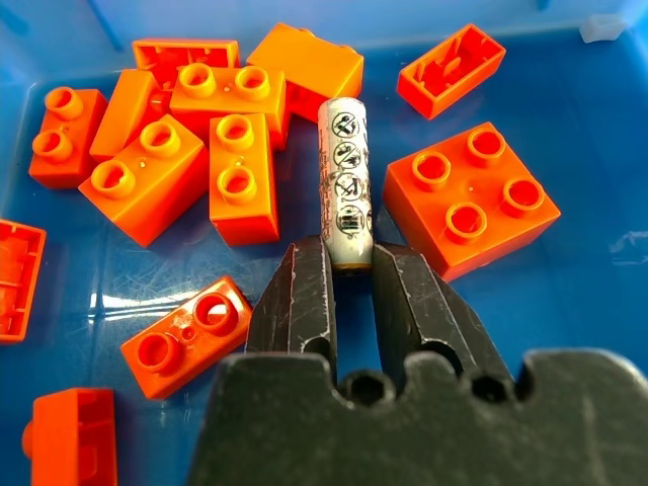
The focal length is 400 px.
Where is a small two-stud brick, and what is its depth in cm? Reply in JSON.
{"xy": [185, 335], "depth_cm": 9.5}
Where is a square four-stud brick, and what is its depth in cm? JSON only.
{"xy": [468, 199], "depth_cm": 9.5}
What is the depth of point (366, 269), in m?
0.10
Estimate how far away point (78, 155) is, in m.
0.11
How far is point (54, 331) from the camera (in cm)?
10.6
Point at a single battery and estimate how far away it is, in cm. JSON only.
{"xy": [343, 197], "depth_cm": 10.5}
